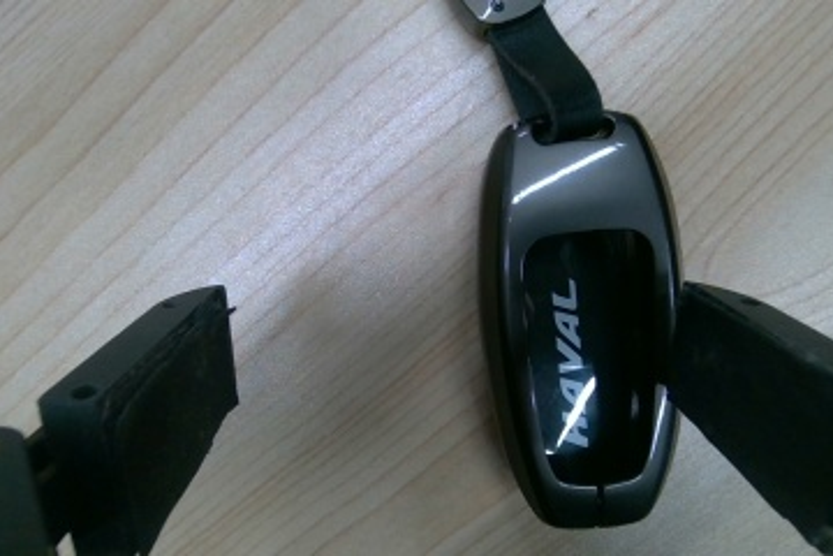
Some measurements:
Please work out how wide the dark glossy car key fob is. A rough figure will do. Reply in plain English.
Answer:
About 34 mm.
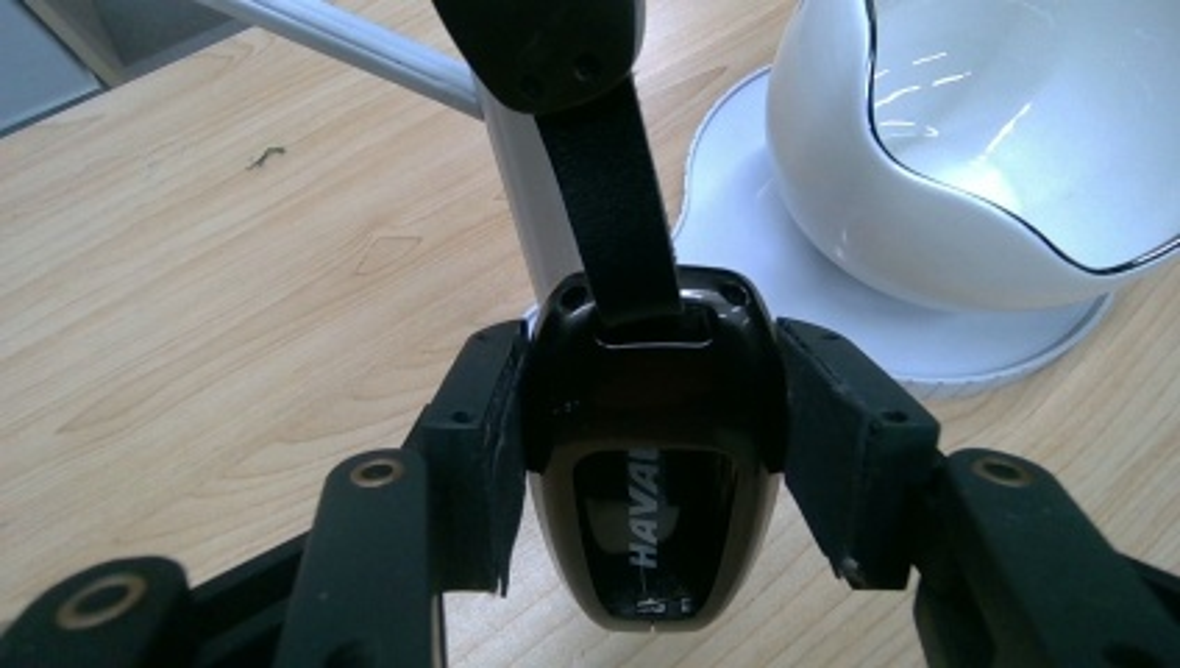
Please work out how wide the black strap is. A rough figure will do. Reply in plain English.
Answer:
About 11 mm.
